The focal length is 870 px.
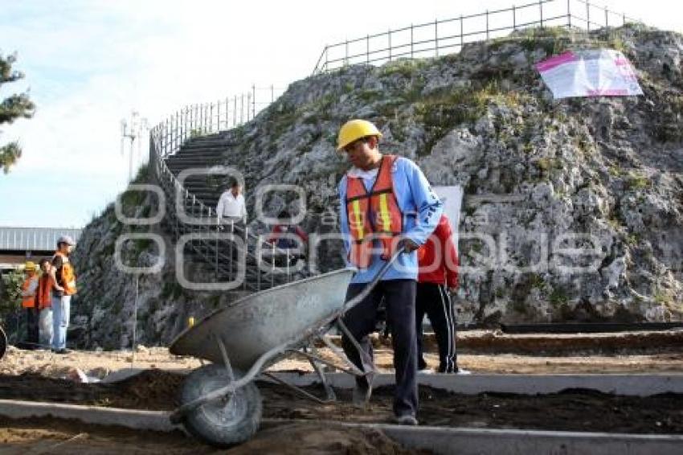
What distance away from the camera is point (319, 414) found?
17.6 feet

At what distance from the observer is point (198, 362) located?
10562mm

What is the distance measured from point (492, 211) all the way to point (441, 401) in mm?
13873

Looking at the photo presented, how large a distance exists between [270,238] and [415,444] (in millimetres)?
16268

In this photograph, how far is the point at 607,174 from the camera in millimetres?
20500

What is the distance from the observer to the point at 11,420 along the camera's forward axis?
5.71 m

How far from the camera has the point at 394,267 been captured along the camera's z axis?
16.9 feet

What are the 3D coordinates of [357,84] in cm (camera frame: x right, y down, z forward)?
(54, -464, 2827)

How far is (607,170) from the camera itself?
67.6 feet

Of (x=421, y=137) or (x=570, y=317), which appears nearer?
(x=570, y=317)

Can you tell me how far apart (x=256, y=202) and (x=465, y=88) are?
264 inches

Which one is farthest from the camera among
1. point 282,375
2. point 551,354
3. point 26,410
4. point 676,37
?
point 676,37

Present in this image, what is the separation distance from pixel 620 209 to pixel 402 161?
15.5 meters

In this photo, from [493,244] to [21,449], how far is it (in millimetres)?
15287

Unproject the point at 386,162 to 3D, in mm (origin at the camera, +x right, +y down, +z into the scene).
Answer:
(280, -398, 5348)

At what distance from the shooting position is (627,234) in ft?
62.7

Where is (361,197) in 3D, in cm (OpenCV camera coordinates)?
(12, -19, 534)

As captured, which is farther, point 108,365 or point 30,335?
point 30,335

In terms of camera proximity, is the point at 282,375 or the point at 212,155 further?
the point at 212,155

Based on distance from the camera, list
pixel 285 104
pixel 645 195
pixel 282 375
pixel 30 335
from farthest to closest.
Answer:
pixel 285 104
pixel 645 195
pixel 30 335
pixel 282 375

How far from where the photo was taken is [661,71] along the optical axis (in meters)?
24.1

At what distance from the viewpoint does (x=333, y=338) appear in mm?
11102

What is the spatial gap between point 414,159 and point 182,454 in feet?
56.9
